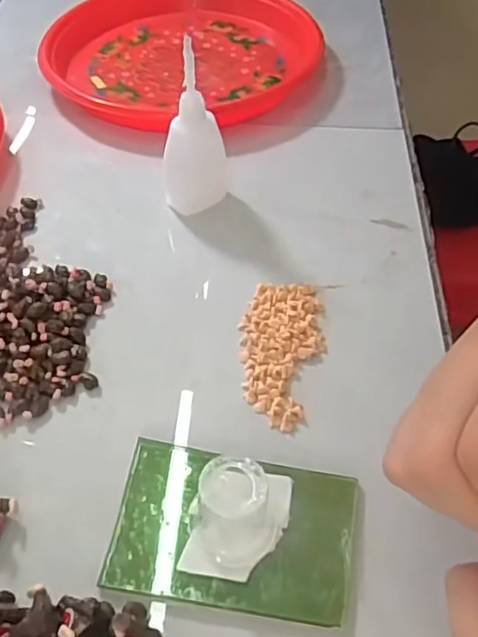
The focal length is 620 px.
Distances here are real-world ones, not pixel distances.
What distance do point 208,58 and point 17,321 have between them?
333mm

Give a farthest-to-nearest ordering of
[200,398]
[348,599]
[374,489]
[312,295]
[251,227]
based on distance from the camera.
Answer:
[251,227], [312,295], [200,398], [374,489], [348,599]

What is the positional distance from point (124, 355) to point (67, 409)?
44mm

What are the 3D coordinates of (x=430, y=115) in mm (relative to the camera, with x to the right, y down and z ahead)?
(602, -642, 1941)

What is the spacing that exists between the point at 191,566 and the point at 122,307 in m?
0.157

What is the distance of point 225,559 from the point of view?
264 mm

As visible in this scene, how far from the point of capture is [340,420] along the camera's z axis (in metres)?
0.319

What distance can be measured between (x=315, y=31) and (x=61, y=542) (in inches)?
17.63

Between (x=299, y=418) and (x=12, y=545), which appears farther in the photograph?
(x=299, y=418)

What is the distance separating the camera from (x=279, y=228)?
1.337 feet

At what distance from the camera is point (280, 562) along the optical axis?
0.269 meters

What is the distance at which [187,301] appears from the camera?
1.203 ft

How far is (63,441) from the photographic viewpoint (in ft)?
1.014

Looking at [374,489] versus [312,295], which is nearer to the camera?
[374,489]

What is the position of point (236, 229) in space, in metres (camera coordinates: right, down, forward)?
(-0.002, -0.059, 0.404)

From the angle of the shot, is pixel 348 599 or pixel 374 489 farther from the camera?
pixel 374 489

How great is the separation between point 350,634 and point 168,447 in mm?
111

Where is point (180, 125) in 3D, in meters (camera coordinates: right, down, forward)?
(-0.036, -0.120, 0.372)

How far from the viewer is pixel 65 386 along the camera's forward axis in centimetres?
32.3

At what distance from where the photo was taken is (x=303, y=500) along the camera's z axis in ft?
0.941

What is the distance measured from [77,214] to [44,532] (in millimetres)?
218

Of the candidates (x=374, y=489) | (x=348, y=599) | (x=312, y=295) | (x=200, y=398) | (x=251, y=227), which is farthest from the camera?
(x=251, y=227)

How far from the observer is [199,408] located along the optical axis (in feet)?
1.048
